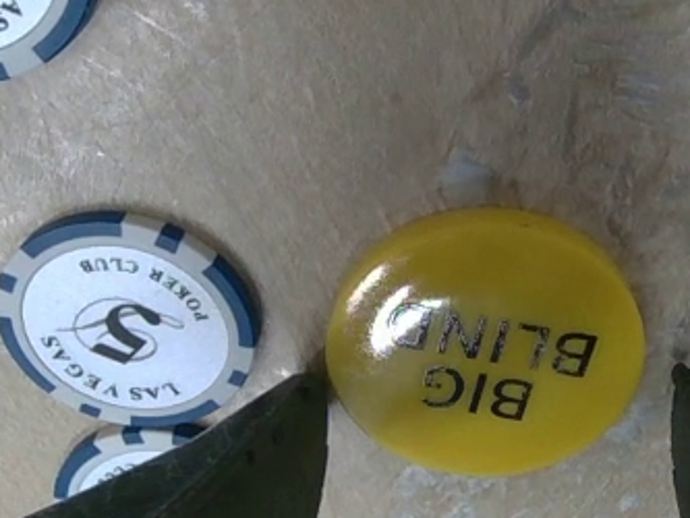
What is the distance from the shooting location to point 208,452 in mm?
106

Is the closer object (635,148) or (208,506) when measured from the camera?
(208,506)

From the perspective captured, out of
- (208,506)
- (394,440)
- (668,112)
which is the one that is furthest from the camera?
(394,440)

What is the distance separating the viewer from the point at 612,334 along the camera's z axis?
5.25 inches

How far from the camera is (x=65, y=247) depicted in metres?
0.142

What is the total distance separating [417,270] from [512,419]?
1.21 inches

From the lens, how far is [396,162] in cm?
13.0

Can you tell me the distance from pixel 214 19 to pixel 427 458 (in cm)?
7.7

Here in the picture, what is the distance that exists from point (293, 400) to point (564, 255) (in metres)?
0.044

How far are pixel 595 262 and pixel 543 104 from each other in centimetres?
2.5

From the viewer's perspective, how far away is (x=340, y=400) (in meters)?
0.155

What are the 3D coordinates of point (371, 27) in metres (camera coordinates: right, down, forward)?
(0.004, -0.031, 0.120)

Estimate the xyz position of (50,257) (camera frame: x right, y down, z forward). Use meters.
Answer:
(-0.043, 0.000, 0.143)

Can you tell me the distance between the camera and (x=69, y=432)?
0.546 feet

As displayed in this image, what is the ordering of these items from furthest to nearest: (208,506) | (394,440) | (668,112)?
1. (394,440)
2. (668,112)
3. (208,506)

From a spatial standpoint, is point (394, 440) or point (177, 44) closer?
point (177, 44)

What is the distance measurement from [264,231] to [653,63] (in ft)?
0.203

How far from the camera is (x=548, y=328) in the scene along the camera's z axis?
13.4 cm

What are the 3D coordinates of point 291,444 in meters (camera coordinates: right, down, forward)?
(-0.007, 0.025, 0.125)

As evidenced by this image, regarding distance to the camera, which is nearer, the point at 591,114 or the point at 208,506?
the point at 208,506

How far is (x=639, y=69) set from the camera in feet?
0.385

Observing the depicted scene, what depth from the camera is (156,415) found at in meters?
0.158
